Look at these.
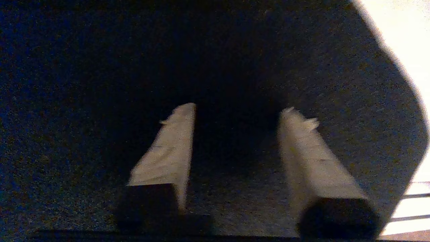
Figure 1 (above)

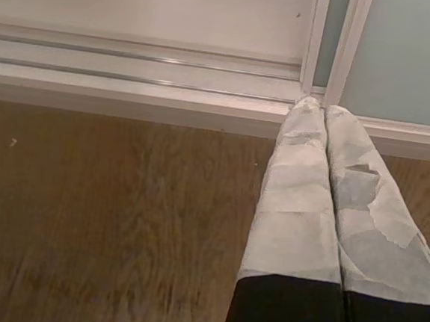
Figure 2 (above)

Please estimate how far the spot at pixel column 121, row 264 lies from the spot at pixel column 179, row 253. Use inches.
3.3 inches
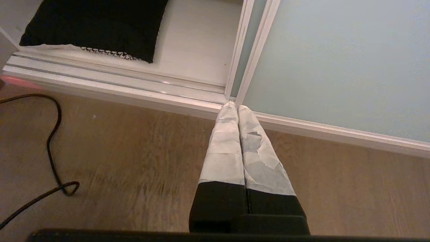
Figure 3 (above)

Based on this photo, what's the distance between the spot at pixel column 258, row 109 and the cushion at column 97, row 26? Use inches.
23.2 inches
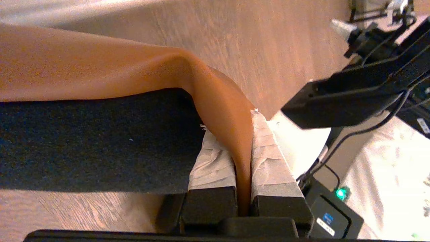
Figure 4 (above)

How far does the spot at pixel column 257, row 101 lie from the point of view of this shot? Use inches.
40.5 inches
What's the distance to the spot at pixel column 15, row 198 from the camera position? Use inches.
21.1 inches
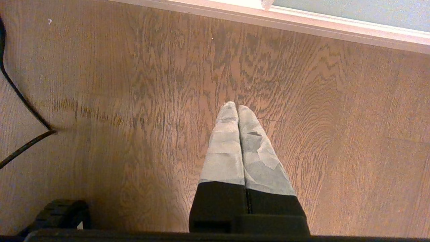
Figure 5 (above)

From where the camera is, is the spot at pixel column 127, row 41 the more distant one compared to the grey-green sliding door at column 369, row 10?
yep
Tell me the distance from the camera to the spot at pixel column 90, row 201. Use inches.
22.4 inches
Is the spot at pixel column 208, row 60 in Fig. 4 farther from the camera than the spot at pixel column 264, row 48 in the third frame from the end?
yep
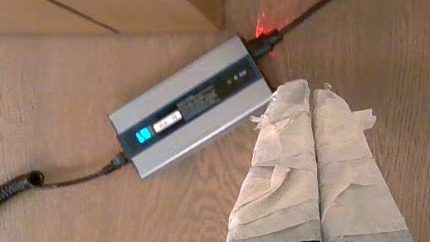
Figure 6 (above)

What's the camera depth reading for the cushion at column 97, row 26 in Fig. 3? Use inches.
27.4 inches
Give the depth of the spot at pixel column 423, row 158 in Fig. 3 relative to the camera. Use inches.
32.3 inches
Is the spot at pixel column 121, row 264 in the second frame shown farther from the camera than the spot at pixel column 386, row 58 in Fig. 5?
yep
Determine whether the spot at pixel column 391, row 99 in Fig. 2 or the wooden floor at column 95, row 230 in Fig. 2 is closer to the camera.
the spot at pixel column 391, row 99 in Fig. 2
